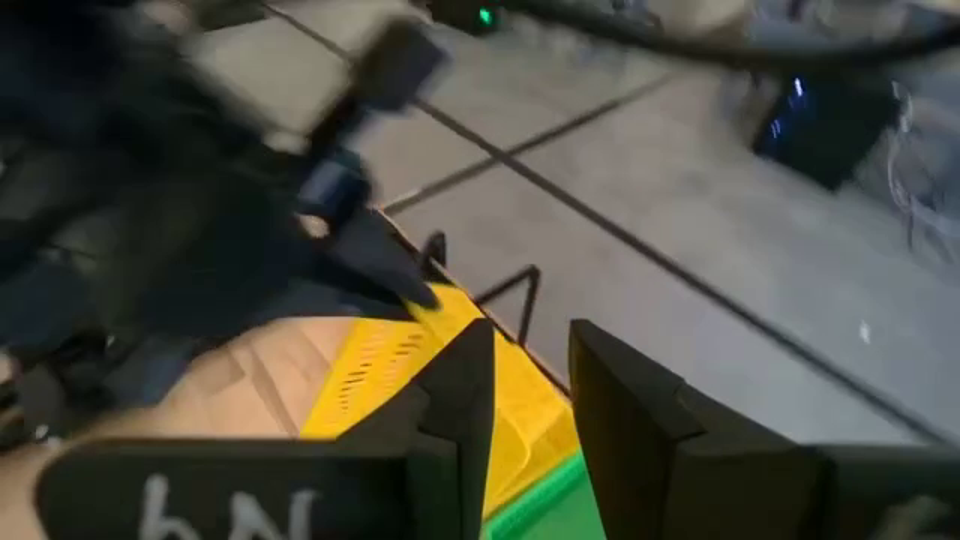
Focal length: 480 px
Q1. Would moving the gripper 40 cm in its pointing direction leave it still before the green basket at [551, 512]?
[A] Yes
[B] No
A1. [B]

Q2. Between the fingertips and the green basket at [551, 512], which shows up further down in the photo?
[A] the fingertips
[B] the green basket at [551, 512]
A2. [B]

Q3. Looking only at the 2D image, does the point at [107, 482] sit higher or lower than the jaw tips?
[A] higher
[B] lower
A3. [B]

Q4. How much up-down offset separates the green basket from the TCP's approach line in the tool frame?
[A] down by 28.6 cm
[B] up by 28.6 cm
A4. [A]

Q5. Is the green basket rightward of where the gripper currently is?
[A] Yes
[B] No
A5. [A]

